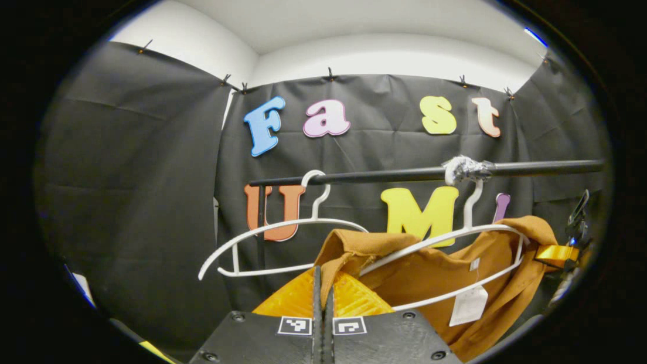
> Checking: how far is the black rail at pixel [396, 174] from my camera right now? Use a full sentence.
The black rail at pixel [396, 174] is at a depth of 8.7 in.
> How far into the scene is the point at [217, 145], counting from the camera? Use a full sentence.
The camera is separated from the point at [217, 145] by 33.6 in.
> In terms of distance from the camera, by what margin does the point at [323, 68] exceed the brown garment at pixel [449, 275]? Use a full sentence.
The depth gap between the brown garment at pixel [449, 275] and the farther point at [323, 68] is 44.5 in.
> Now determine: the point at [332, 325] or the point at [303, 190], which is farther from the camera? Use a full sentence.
Ranking the point at [332, 325] and the point at [303, 190] by depth, the farther comes out as the point at [303, 190].
